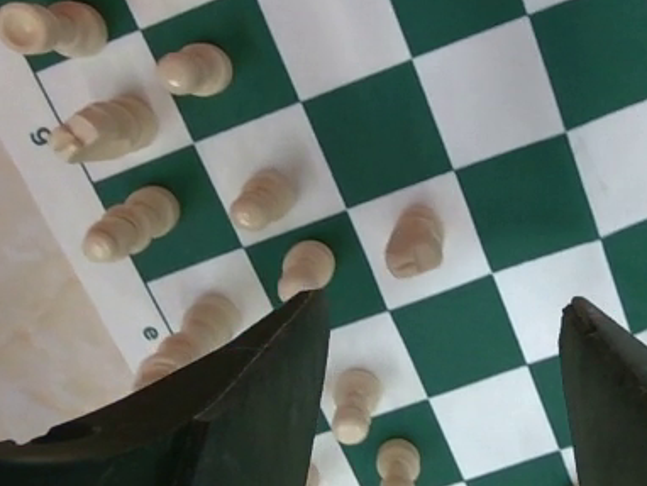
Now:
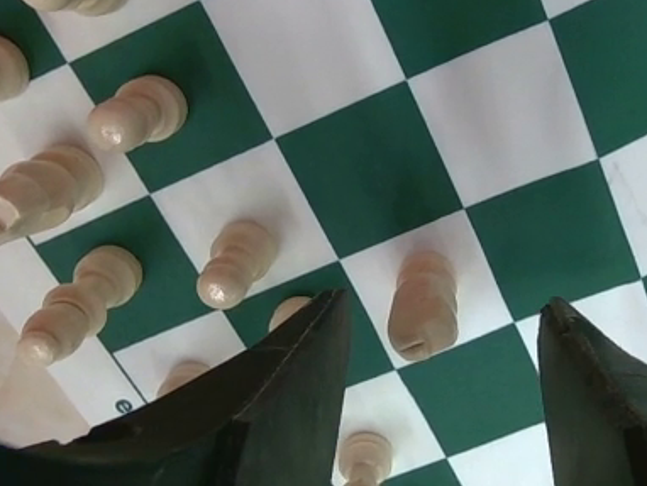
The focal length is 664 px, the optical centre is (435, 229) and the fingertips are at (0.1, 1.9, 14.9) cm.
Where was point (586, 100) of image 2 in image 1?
[558, 83]
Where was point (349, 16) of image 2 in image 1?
[368, 4]
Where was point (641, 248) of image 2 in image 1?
[600, 212]
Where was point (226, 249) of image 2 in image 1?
[255, 188]
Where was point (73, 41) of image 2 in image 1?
[146, 12]
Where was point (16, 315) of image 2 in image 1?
[68, 244]
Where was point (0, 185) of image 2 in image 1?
[83, 112]
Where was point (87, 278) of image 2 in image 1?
[137, 206]
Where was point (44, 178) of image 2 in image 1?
[115, 115]
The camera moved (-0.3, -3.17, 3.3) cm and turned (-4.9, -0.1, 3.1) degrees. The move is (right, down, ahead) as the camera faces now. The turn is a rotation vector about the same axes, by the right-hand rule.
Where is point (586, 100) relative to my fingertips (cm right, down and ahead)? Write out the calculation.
In image 1: (558, 83)
Lens distortion: small
With the camera's turn undone = (558, 83) rotated by (4.9, 0.1, -3.1) degrees = (552, 15)
Shift in y = 15 - 100 = -85 px
Pixels from centre = 15 - 229 = -214 px
Depth = (focal length * move down - pixels from centre * move ahead) / shift = (664 * (-3.17) - (-214) * 3.3) / (-85) = (-2104.88 - (-706.2)) / (-85) = -1398.68 / (-85) = 16.5 cm
Right of the camera = (x - centre x) * depth / focal length = (586 - 435) * 16.5 / 664 = 3.8 cm
Down from the camera = (y - centre y) * depth / focal length = (100 - 229) * 16.5 / 664 = -3.2 cm
From the fingertips = (right, down, depth) - fingertips = (3.8, -3.2, 16.5) - (0.1, 1.9, 14.9) = (3.7, -5.1, 1.6) cm
Would the fingertips close on that exact spot? no
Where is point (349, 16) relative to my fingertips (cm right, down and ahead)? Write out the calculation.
In image 1: (368, 4)
Lens distortion: small
With the camera's turn undone = (368, 4) rotated by (4.9, 0.1, -3.1) degrees = (353, -57)
Shift in y = -57 - 16 = -73 px
Pixels from centre = -57 - 229 = -286 px
Depth = (focal length * move down - pixels from centre * move ahead) / shift = (664 * (-3.17) - (-286) * 3.3) / (-73) = (-2104.88 - (-943.8)) / (-73) = -1161.08 / (-73) = 15.9 cm
Right of the camera = (x - centre x) * depth / focal length = (349 - 435) * 15.9 / 664 = -2.1 cm
Down from the camera = (y - centre y) * depth / focal length = (16 - 229) * 15.9 / 664 = -5.1 cm
From the fingertips = (right, down, depth) - fingertips = (-2.1, -5.1, 15.9) - (0.1, 1.9, 14.9) = (-2.2, -7.0, 1.0) cm
Would the fingertips close on that exact spot? no
